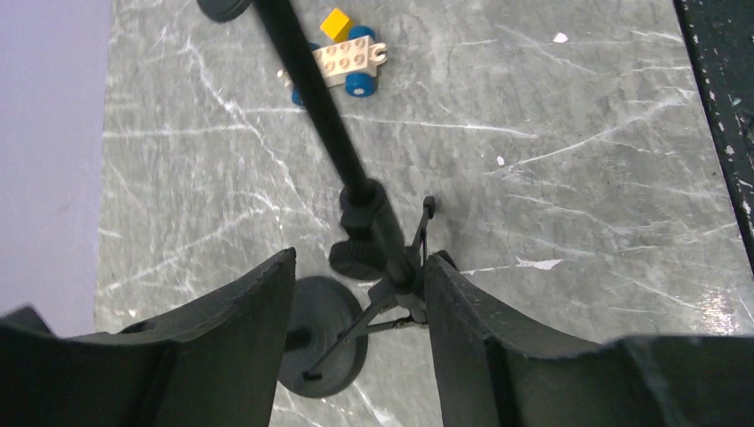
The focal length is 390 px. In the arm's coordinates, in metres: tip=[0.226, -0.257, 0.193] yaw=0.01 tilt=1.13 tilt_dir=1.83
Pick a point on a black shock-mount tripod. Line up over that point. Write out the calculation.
Black shock-mount tripod: at (331, 328)
Where the gripper would land: (360, 260)
Error right in the image ≈ -0.124 m
Error up in the image ≈ -0.047 m
Image right, in the arm's axes = (cos(yaw), sin(yaw)) = (cos(0.01), sin(0.01)) = (1.000, 0.010)
Image up, in the arm's axes = (-sin(yaw), cos(yaw)) = (-0.010, 1.000)
Move = error right × image right + error up × image up = -0.124 × (1.000, 0.010) + (-0.047) × (-0.010, 1.000) = (-0.124, -0.048) m
Target = tip + move = (0.226, -0.257) + (-0.124, -0.048) = (0.102, -0.305) m
Distance to move = √((-0.124)² + (-0.048)²) = 0.133 m
Lined up already (within 0.02 m)? 0.133 ≥ 0.02, so no
